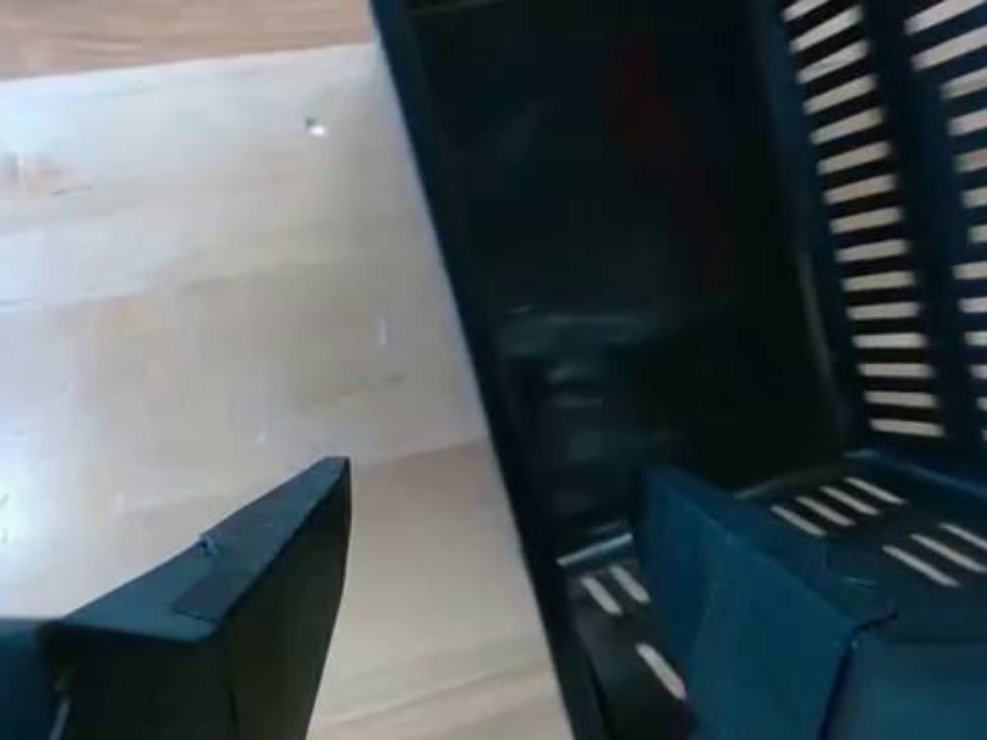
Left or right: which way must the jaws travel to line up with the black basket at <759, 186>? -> right
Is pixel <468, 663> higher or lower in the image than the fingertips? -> lower
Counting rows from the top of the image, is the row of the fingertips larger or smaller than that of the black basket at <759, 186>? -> larger
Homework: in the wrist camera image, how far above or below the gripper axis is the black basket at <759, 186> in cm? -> 4.4 centimeters up
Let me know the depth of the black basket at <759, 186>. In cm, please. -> 16.0 centimeters
